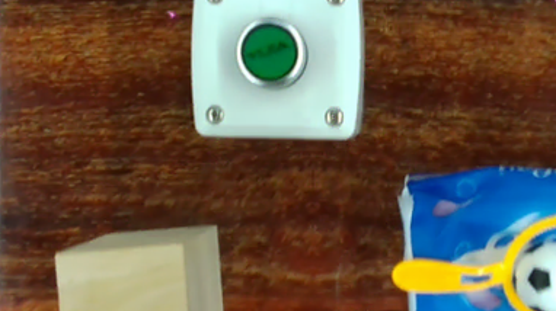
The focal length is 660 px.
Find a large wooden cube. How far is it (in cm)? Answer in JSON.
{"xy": [139, 278], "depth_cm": 30.8}
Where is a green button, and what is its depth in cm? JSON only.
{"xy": [268, 45], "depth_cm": 27.5}
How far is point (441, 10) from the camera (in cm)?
35.5
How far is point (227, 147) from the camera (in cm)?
36.4
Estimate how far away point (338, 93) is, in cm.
28.6
